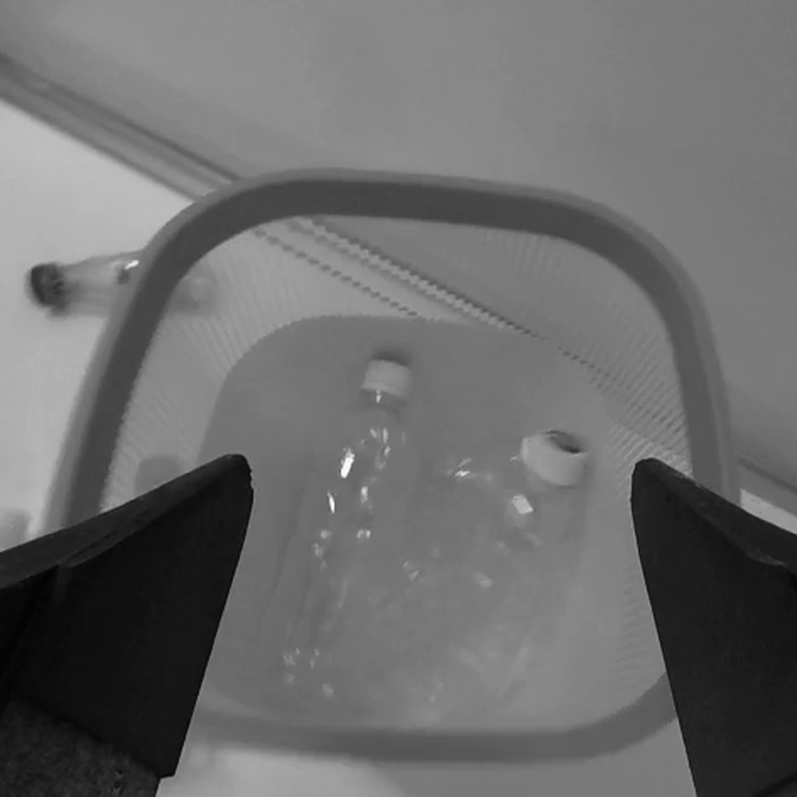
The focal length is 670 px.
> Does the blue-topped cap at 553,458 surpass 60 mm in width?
no
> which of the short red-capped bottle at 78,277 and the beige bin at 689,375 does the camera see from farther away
short red-capped bottle
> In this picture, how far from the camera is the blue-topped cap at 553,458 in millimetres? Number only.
380
